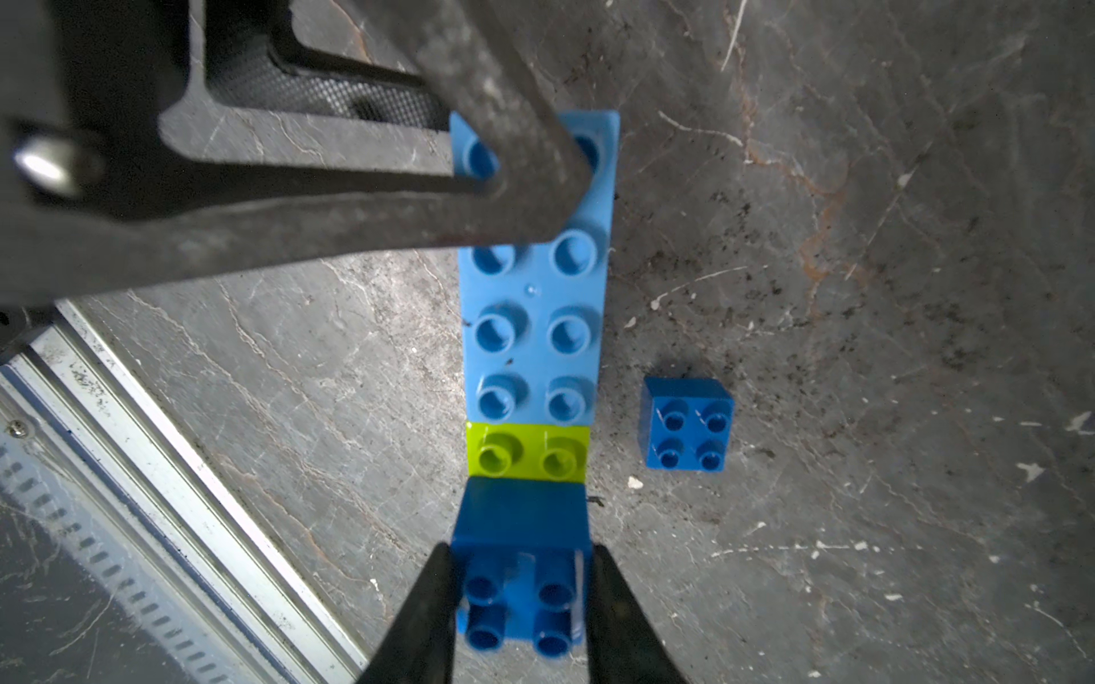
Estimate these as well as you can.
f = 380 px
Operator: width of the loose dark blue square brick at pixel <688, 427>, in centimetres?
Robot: 3.4 centimetres
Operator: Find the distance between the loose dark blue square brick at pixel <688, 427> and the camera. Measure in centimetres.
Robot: 15.5 centimetres
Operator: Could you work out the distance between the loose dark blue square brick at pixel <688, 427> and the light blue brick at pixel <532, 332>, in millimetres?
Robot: 98 millimetres
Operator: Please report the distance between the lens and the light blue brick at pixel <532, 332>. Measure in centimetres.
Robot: 8.8 centimetres
